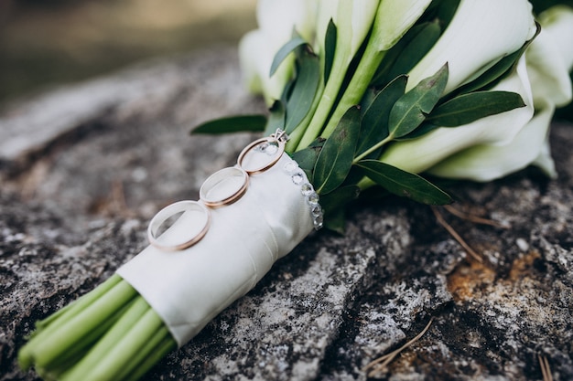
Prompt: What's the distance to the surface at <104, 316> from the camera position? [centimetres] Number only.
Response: 20.7

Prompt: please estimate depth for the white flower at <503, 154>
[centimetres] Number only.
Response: 25.2

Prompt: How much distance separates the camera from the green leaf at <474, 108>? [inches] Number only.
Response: 9.0

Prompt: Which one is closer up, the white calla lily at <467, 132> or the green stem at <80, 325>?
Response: green stem

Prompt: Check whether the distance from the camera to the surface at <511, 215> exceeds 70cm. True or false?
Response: false

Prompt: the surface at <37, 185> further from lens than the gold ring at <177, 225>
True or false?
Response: true

